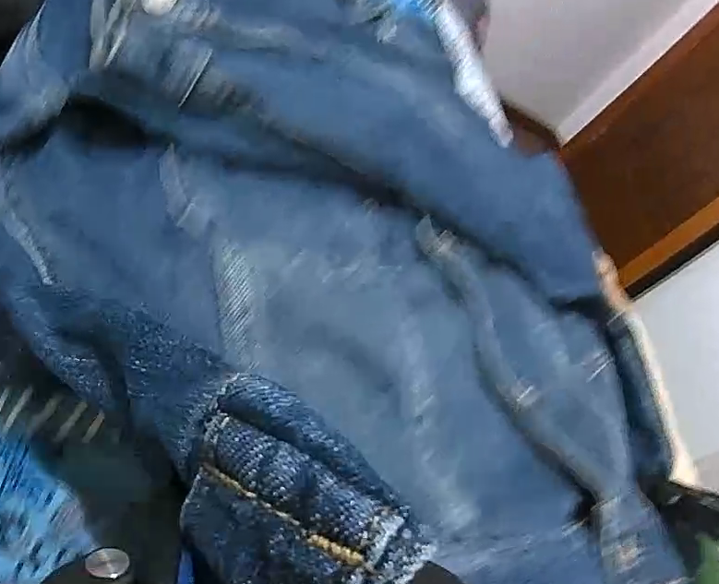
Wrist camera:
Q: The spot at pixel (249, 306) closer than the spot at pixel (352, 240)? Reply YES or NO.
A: YES
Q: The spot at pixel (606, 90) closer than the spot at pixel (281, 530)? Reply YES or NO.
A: NO
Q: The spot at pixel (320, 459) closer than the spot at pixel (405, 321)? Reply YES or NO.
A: YES
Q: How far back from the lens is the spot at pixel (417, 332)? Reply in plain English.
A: About 23.3 cm.
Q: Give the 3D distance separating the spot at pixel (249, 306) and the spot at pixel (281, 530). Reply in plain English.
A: 12.1 cm or so.
